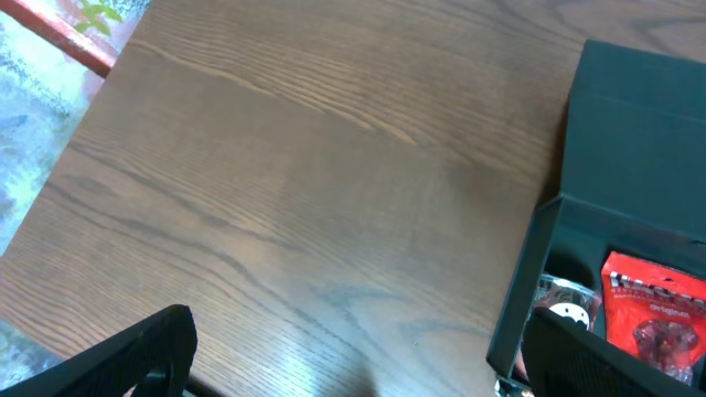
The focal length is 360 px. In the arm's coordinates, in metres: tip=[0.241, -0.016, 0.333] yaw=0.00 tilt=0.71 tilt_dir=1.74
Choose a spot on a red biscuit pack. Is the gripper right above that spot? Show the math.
Red biscuit pack: pixel (653, 296)
Where the gripper would land: (393, 295)
Error right in the picture ≈ 0.262 m
Error up in the picture ≈ 0.001 m
Picture right, in the arm's axes = (cos(yaw), sin(yaw)) = (cos(0.00), sin(0.00)) = (1.000, 0.000)
Picture up, in the arm's axes = (-sin(yaw), cos(yaw)) = (0.000, 1.000)
Move = error right × picture right + error up × picture up = 0.262 × (1.000, 0.000) + 0.001 × (0.000, 1.000) = (0.262, 0.001) m
Goal = tip + move = (0.241, -0.016) + (0.262, 0.001) = (0.503, -0.015) m
Length of the move = √(0.262² + 0.001²) = 0.262 m
Lined up (within 0.02 m)? 0.262 ≥ 0.02, so no
